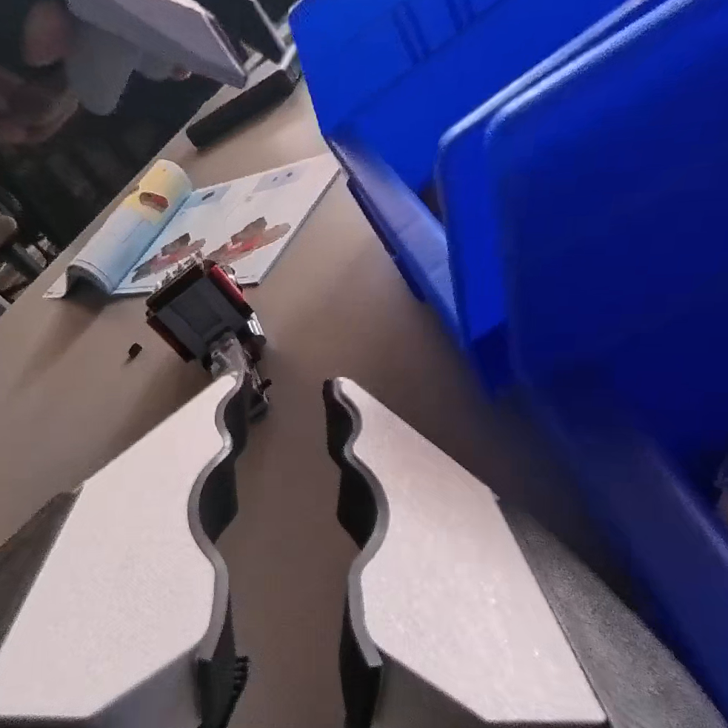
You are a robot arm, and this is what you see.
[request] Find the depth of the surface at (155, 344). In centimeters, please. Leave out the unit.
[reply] 38.1
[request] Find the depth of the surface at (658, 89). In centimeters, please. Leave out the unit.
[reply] 11.0
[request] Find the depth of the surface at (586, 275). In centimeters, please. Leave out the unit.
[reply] 12.7
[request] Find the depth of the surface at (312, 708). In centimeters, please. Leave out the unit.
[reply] 16.1
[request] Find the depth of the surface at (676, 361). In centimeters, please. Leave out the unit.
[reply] 14.0
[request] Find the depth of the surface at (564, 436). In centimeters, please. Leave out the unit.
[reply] 12.5
